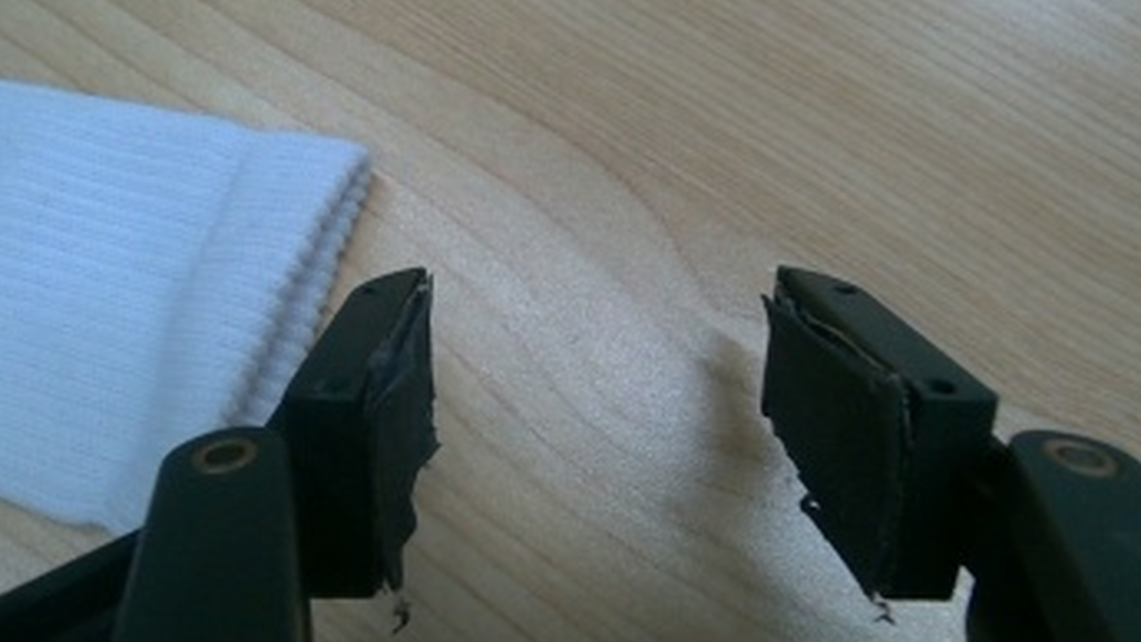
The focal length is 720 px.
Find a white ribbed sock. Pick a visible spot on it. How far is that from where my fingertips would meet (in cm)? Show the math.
Where the fingertips would meet: pixel (594, 322), depth: about 11.2 cm
White ribbed sock: pixel (87, 239), depth: about 12.7 cm
Ahead = object depth - fingertip depth = 12.7 - 11.2 = 1.5 cm
Right of the fingertips: about -8.9 cm
Down from the fingertips: about -1.4 cm
Total distance = sqrt(ahead^2 + right^2 + down^2) = sqrt(1.5^2 + (-8.9)^2 + (-1.4)^2) = 9.1 cm
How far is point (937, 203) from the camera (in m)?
0.130
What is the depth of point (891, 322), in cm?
8.1
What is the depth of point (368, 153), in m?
0.127
